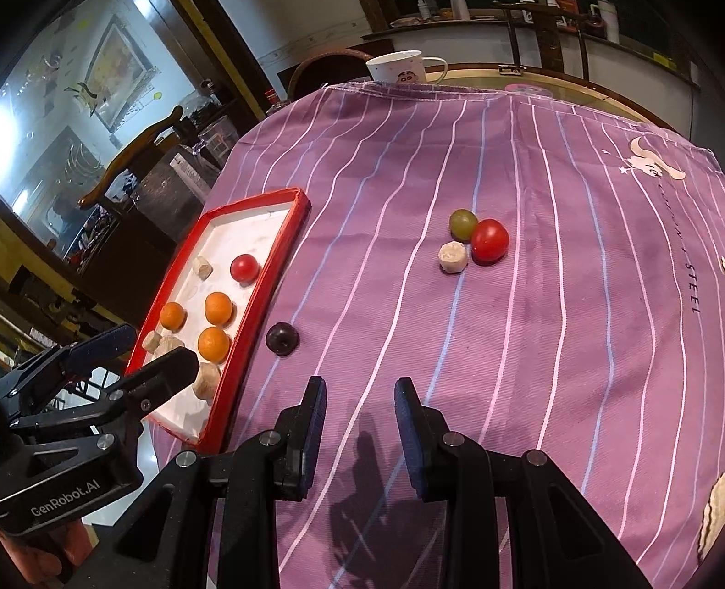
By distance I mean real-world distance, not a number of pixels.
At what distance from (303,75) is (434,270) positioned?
1.83 m

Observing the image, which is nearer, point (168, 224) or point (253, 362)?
point (253, 362)

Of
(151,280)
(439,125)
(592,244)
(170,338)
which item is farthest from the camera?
(151,280)

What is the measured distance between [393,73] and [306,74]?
4.867 ft

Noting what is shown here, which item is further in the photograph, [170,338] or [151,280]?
[151,280]

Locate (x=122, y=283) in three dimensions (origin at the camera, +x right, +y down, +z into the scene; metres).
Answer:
(-1.001, -0.064, 0.859)

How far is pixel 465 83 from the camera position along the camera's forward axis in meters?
0.45

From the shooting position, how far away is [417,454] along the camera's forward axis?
0.07 metres

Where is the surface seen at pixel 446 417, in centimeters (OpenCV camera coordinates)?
(5.4, 7.8, 16.2)

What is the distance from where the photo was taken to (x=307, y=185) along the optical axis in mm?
344

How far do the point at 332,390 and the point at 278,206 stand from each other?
24.7cm

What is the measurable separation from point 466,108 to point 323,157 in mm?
240

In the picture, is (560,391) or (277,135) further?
(277,135)

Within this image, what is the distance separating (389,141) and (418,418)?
1.217ft

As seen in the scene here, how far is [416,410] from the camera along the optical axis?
9.1 cm

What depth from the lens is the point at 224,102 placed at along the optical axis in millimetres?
1129

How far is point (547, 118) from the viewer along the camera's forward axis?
11.51 inches

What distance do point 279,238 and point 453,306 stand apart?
17.6 cm

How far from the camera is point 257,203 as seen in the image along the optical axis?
0.34m

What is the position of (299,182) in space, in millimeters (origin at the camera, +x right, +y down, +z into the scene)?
(-85, -153, 355)

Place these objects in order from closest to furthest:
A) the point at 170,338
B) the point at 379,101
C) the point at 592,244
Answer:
the point at 592,244 < the point at 170,338 < the point at 379,101

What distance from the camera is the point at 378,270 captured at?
0.794ft

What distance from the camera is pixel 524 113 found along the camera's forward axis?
30.3 cm
